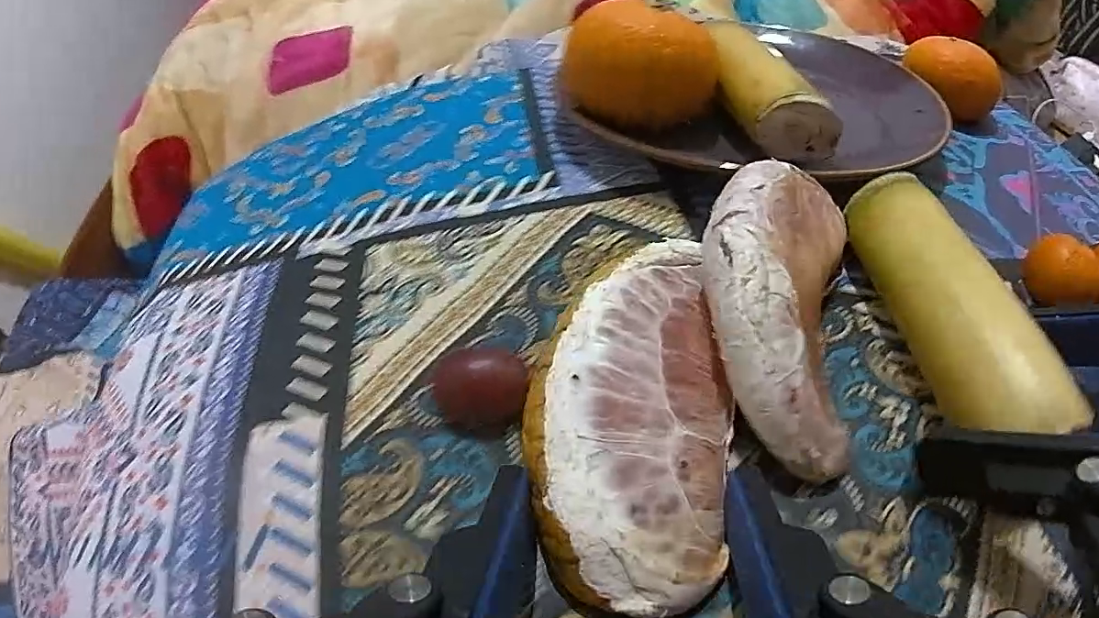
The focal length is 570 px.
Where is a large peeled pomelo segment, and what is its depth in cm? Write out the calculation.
Location: (627, 421)
Edges: (524, 429), (731, 429)
Size in pixels = 731 - 524 = 207 px
Real size ≈ 4.6 cm
Distance = focal length * real size / size in pixels = 570 * 4.6 / 207 = 12.7 cm
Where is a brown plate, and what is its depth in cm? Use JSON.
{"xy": [897, 123], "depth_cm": 24.1}
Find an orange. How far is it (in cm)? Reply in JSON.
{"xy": [1060, 268], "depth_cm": 15.8}
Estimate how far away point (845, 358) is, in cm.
15.7
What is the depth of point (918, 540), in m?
0.116
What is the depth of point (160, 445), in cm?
13.4
